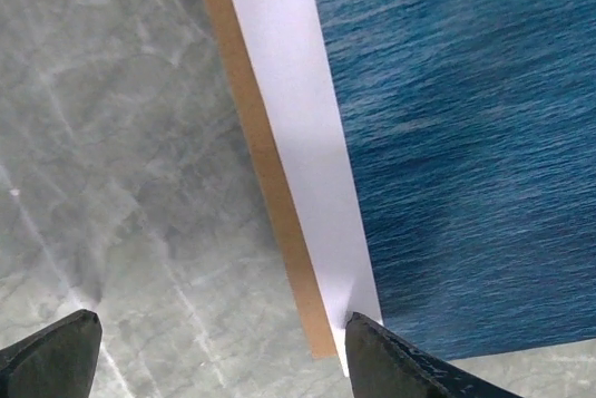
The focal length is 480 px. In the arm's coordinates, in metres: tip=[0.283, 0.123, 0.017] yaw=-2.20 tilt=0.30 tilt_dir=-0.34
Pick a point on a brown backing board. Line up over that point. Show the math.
Brown backing board: at (252, 112)
Going straight down, the gripper lands at: (223, 302)
Error right in the image ≈ 0.009 m
Error up in the image ≈ 0.063 m
Image right, in the arm's axes = (cos(yaw), sin(yaw)) = (cos(-2.20), sin(-2.20)) = (-0.589, -0.808)
Image up, in the arm's axes = (-sin(yaw), cos(yaw)) = (0.808, -0.589)
Move = error right · image right + error up · image up = 0.009 · (-0.589, -0.808) + 0.063 · (0.808, -0.589) = (0.046, -0.044) m
Goal = tip + move = (0.283, 0.123) + (0.046, -0.044) = (0.329, 0.079) m
Length of the move = √(0.046² + (-0.044)²) = 0.064 m
Lined up already (within 0.02 m)? 0.064 ≥ 0.02, so no
